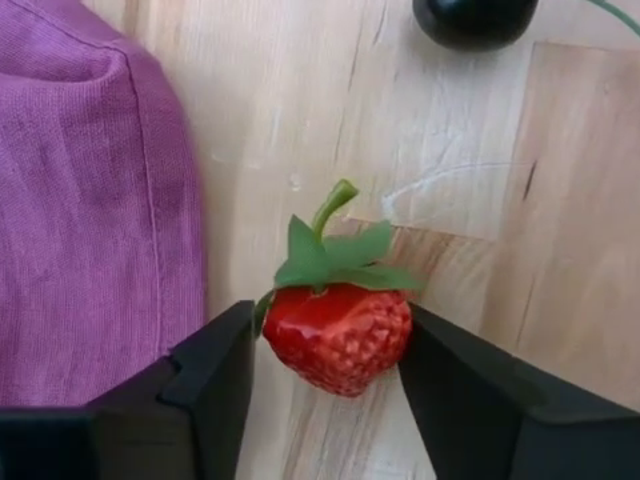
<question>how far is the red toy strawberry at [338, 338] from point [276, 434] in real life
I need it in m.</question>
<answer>Close to 0.051 m.</answer>
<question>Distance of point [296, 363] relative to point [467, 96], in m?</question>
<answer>That's roughly 0.081 m.</answer>
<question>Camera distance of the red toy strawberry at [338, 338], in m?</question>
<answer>That's 0.091 m.</answer>
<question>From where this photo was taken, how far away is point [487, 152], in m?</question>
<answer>Maybe 0.117 m.</answer>
